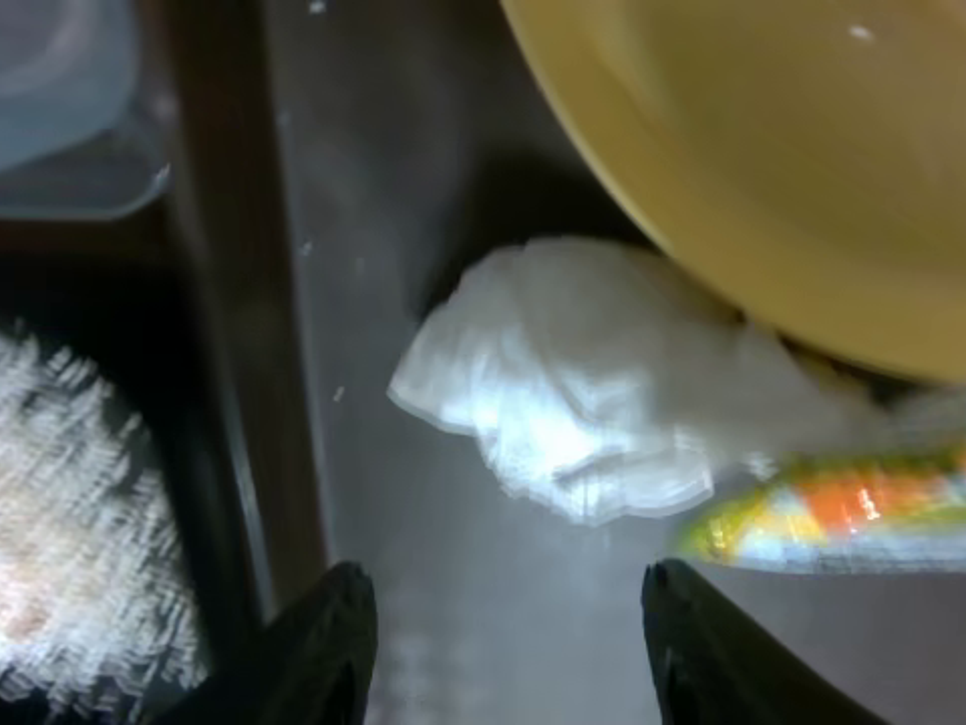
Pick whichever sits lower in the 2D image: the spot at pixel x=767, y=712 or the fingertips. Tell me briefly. The spot at pixel x=767, y=712 is lower in the 2D image.
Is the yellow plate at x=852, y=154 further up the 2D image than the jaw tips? Yes.
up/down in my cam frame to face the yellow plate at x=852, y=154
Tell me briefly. The answer is up.
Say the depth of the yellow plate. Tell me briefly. About 10.4 centimeters from the camera.
